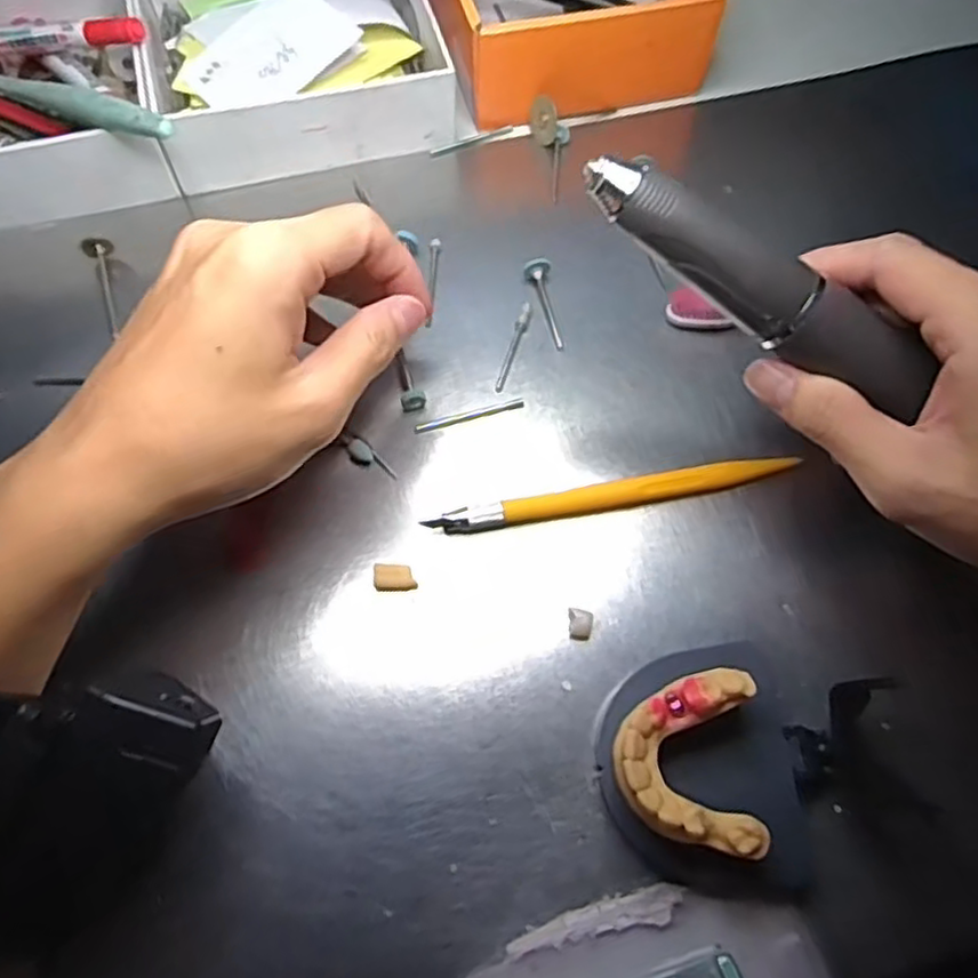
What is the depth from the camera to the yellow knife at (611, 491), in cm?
27.9
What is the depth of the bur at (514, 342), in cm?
31.1
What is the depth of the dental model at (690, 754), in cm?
23.4
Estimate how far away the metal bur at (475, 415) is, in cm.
29.9
